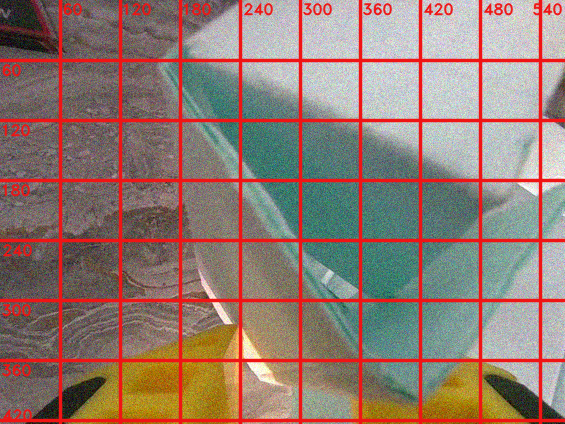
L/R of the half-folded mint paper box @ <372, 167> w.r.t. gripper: right
